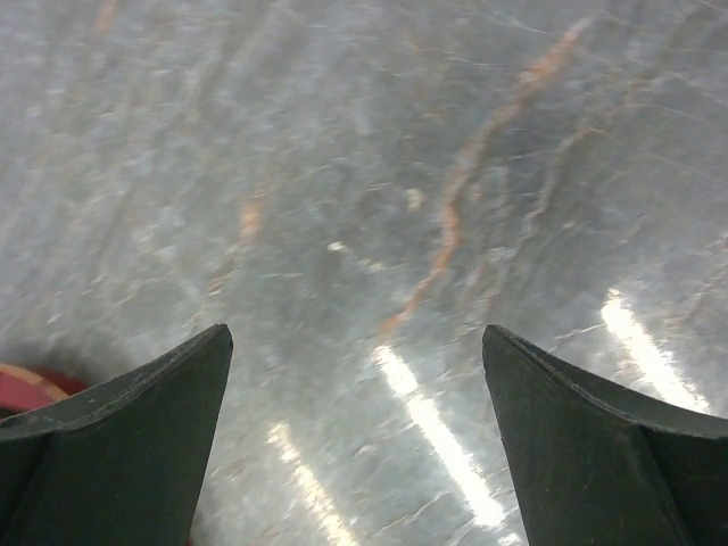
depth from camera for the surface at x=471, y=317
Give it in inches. 8.3 in
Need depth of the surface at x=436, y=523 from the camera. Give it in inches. 8.9 in
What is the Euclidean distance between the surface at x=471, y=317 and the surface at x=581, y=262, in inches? 2.1 in
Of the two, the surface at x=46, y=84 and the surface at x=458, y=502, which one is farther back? the surface at x=46, y=84
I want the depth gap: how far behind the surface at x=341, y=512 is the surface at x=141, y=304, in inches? 1.8 in
